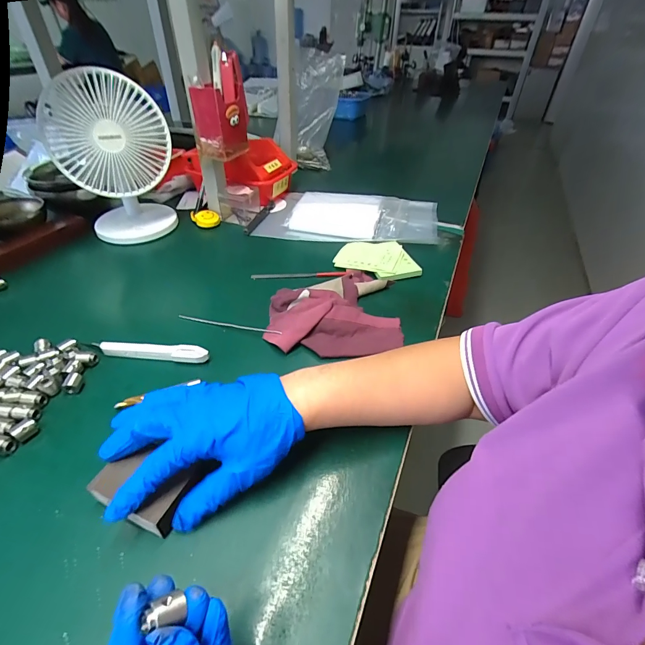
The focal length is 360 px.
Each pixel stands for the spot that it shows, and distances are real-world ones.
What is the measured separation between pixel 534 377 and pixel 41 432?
43.6 cm

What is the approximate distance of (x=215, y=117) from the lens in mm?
546

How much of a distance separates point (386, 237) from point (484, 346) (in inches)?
12.55

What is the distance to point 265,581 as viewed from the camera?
248 mm

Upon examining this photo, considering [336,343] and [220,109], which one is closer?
[336,343]

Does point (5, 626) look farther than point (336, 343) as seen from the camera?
No

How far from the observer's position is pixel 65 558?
0.257m

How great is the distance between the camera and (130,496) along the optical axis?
249mm

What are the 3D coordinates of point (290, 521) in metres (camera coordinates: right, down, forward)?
(-0.025, 0.155, 0.277)

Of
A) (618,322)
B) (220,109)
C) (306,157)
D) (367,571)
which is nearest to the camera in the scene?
(618,322)

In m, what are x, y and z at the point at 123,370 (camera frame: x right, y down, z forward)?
(-0.221, 0.053, 0.396)

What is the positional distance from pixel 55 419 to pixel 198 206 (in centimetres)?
46.0

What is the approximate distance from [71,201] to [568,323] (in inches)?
30.83

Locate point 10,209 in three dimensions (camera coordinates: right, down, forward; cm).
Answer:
(-54.5, -19.7, 62.1)

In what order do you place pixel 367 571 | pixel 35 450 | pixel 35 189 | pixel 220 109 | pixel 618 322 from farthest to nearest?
pixel 35 189 > pixel 220 109 > pixel 35 450 > pixel 367 571 > pixel 618 322

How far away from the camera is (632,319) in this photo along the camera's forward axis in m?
0.220

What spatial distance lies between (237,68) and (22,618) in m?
0.680

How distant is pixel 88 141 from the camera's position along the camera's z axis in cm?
52.2

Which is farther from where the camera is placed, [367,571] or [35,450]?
[35,450]

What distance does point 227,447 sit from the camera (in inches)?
10.38

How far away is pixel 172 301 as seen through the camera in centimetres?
68.3

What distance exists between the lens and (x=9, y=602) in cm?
23.7

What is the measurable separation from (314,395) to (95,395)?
0.799ft
